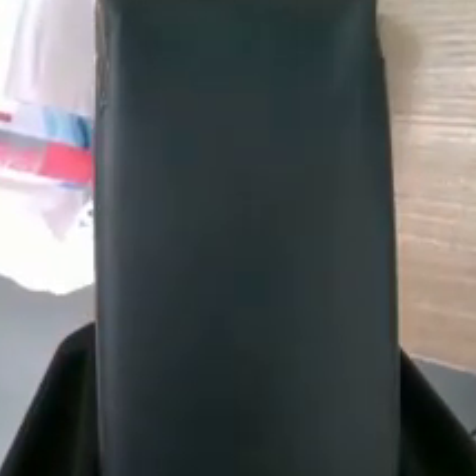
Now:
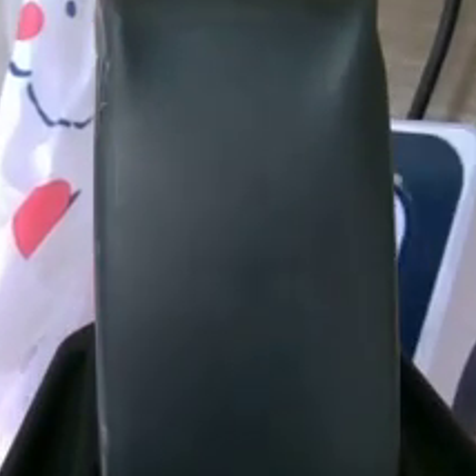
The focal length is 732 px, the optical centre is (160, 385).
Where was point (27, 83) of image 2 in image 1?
hidden
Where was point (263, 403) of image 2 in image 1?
moved
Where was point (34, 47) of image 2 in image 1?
hidden
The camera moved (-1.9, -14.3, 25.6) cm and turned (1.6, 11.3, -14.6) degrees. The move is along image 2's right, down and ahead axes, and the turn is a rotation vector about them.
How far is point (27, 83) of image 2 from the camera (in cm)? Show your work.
Same point in image 1: hidden, so can't triangulate
Depth ≈ 21.6 cm
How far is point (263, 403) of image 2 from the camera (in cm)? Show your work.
Same point in image 1: it moved, so can't triangulate
Depth ≈ 8.5 cm
